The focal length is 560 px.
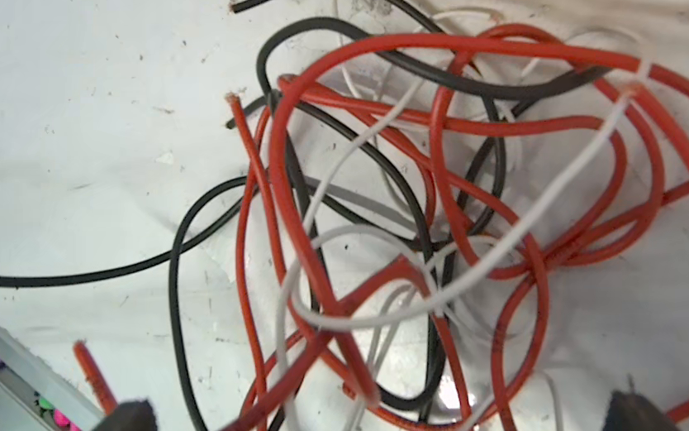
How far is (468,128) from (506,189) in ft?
0.077

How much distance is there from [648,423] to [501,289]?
0.090 metres

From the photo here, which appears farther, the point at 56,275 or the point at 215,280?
the point at 56,275

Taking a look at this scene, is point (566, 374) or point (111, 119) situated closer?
point (566, 374)

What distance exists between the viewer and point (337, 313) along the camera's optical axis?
181 millimetres

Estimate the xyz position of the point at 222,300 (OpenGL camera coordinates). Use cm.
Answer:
(-4.6, -2.8, -22.4)

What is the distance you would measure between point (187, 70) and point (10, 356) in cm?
15.3

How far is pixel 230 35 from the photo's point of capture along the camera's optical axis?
0.220 metres

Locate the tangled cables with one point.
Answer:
[449,41]

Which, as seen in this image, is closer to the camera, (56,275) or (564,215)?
(564,215)

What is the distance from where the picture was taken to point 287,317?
21.3 cm

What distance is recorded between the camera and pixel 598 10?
15.8 cm

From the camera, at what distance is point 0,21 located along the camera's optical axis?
0.284 m

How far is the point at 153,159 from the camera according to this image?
0.783 ft

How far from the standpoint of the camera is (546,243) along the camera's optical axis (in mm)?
170

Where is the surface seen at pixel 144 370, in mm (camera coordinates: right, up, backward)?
(-79, -55, -241)

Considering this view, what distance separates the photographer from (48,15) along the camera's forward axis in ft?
0.878

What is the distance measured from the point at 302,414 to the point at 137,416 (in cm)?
11.7
